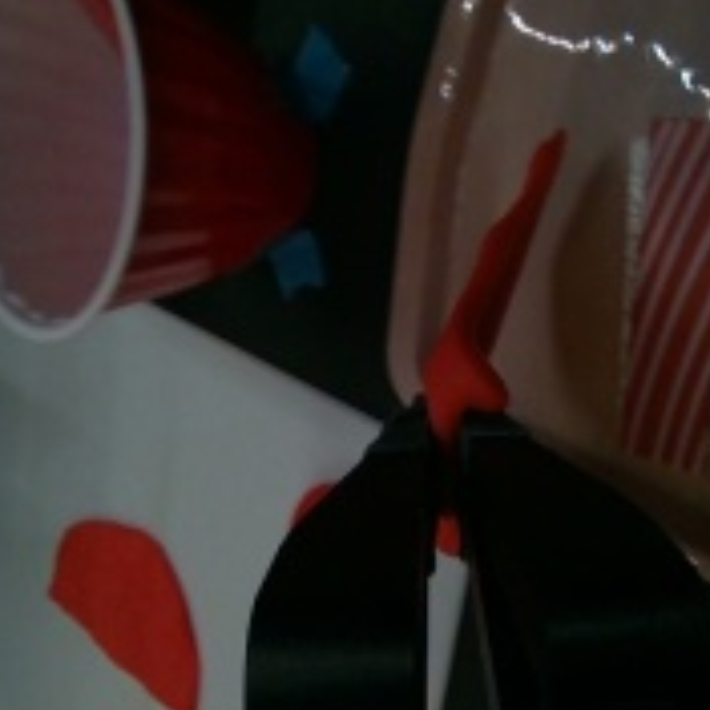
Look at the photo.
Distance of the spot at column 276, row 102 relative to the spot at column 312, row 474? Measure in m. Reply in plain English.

Straight-line distance, the spot at column 312, row 474 to the spot at column 276, row 102: 0.120 m.

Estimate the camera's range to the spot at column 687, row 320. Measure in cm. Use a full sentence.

From the lens, the spot at column 687, row 320 is about 18.8 cm away.

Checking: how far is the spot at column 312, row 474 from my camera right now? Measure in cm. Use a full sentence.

The spot at column 312, row 474 is at a depth of 28.6 cm.

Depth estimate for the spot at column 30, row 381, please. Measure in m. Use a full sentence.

From the viewpoint of this photo, the spot at column 30, row 381 is 0.403 m away.

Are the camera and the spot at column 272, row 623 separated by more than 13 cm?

No

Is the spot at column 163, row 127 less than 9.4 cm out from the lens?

No

